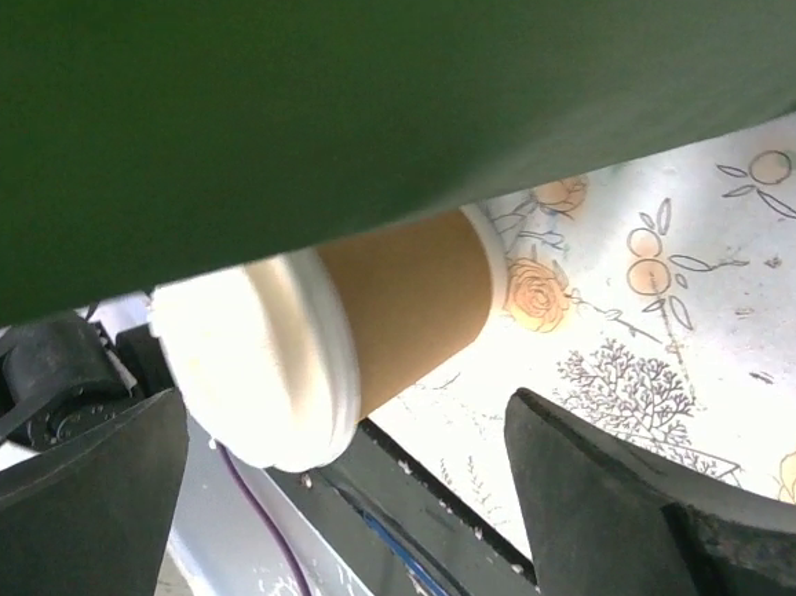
- Left or right: where is the cup near <300, 333> relative to the jaws?
- left
- Along the approach vector, what's the offset from the TCP to the cup near <300, 333>? [mm]
- 14 mm
